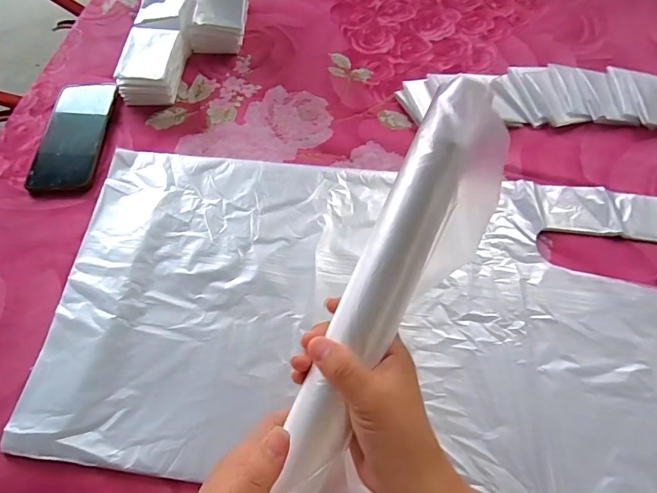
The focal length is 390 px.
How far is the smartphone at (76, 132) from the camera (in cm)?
47.6
